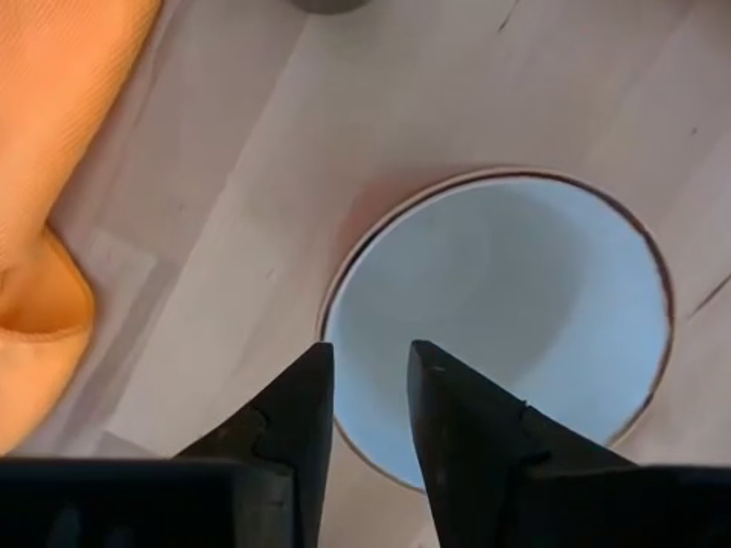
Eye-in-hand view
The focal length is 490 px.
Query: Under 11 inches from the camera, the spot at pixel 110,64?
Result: Yes
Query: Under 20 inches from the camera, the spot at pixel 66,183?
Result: Yes
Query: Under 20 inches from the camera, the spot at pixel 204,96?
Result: Yes
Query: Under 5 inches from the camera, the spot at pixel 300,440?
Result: Yes
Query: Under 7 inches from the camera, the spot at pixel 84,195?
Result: No
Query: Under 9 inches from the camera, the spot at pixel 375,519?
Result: No
